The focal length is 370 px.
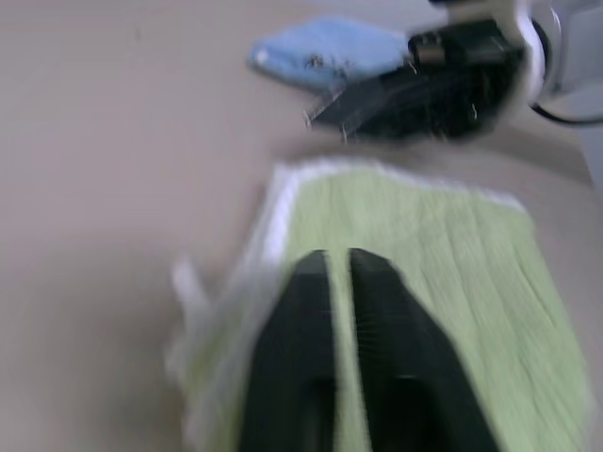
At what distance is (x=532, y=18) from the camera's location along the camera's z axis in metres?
0.20

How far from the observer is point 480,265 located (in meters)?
0.20

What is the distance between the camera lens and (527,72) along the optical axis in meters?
0.18

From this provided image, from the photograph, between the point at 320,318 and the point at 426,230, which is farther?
the point at 426,230

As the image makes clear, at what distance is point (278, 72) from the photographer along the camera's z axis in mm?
336

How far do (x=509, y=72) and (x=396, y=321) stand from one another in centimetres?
16.9

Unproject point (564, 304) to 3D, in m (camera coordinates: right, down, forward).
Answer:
(0.139, 0.041, 0.194)

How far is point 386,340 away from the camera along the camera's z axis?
0.07 m

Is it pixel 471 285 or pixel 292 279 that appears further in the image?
pixel 471 285

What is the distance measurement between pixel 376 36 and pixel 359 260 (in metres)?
0.36

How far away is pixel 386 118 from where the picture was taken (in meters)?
0.19

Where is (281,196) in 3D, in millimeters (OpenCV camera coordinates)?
(-11, -16, 195)

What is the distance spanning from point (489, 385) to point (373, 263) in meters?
0.10

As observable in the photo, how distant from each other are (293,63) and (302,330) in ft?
1.02

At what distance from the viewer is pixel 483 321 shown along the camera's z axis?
0.565ft

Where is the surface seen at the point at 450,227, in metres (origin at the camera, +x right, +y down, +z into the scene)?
(0.084, 0.000, 0.210)

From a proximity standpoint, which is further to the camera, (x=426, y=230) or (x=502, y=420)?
(x=426, y=230)

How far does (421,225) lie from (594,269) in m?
0.11

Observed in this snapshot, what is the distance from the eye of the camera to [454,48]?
179 mm

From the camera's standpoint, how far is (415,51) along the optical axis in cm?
19.2

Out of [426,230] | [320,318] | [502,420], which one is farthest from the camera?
[426,230]

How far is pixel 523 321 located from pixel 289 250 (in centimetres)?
11.9

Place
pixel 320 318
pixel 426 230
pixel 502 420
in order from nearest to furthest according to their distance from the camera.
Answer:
pixel 320 318
pixel 502 420
pixel 426 230
